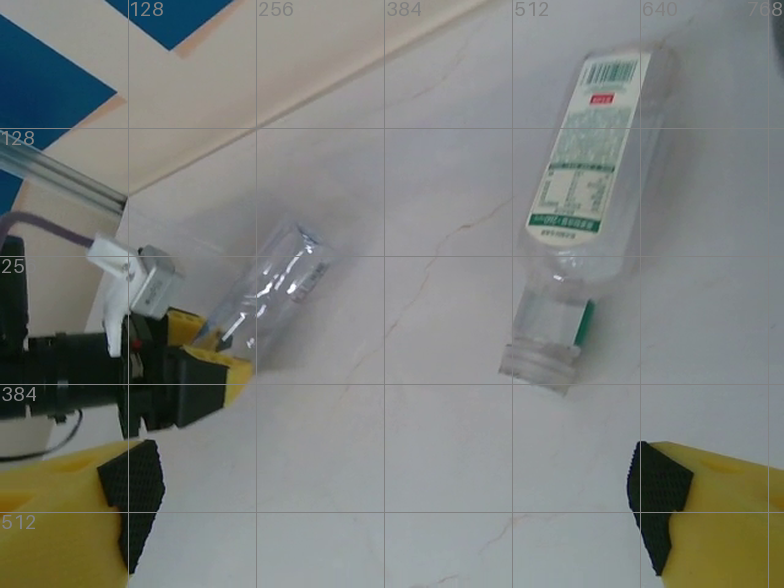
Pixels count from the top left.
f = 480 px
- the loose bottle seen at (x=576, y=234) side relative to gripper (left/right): right
